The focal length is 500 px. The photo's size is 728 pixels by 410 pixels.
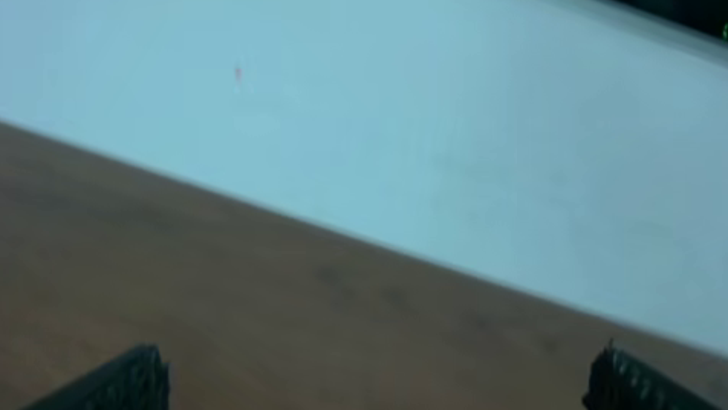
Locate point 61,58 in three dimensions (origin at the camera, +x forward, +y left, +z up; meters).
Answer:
(0.636, 0.382, 0.185)

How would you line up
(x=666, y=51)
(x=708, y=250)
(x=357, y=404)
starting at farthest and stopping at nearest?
(x=708, y=250)
(x=666, y=51)
(x=357, y=404)

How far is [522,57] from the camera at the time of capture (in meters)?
0.571

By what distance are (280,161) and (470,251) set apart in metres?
0.284

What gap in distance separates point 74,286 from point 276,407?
0.222 metres

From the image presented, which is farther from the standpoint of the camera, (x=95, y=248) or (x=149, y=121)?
(x=149, y=121)

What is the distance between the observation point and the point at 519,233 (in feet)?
2.173

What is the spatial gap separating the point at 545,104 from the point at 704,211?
0.852 ft

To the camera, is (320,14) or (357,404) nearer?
(357,404)

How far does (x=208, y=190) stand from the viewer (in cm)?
68.7

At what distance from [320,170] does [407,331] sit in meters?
0.237

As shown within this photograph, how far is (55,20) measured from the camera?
2.026ft

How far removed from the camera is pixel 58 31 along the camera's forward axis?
0.622 m

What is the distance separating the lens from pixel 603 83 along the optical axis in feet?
1.877

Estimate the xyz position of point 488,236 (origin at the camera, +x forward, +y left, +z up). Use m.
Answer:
(0.669, -0.170, -0.042)

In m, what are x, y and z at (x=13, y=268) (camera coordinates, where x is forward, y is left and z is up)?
(0.465, 0.322, -0.058)

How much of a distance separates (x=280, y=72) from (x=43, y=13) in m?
0.300

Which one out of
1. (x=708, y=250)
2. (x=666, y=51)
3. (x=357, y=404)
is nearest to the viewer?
(x=357, y=404)

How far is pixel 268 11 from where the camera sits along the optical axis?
1.911 ft

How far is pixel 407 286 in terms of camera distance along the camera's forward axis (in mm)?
626

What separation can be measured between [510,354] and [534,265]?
158 mm

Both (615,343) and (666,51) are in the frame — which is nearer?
(666,51)

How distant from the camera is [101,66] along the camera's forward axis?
63.4 cm
